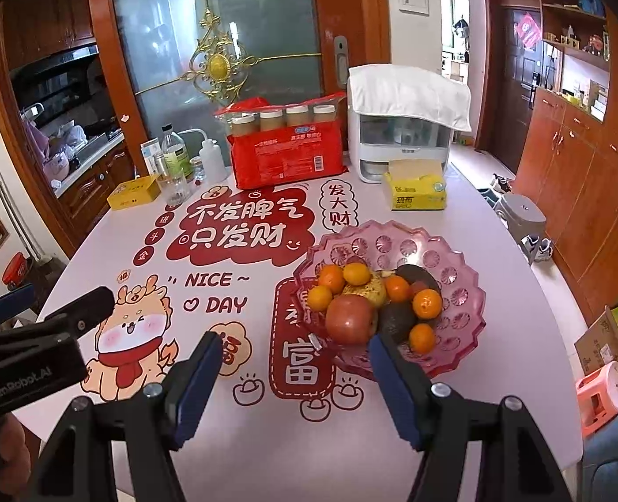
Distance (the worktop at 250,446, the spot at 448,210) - 60.5 cm
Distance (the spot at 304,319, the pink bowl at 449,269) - 24.2 cm
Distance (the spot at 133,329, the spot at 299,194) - 47.1 cm
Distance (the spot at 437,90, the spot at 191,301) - 67.0 cm
